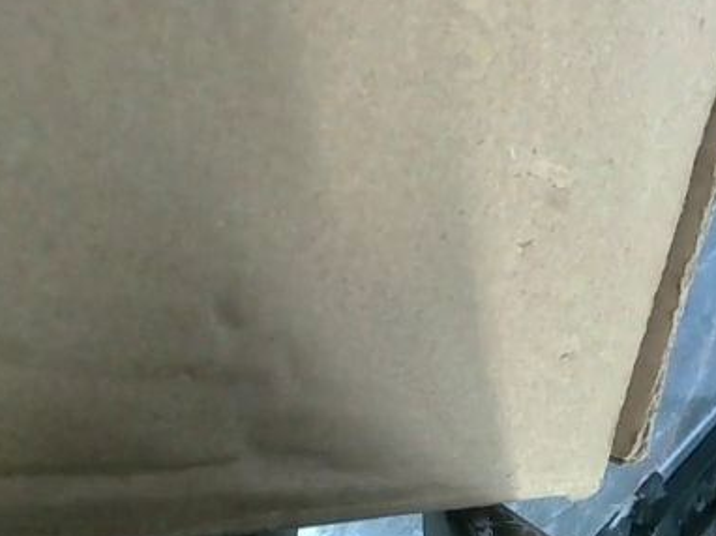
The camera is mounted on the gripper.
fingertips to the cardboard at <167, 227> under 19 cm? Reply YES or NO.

YES

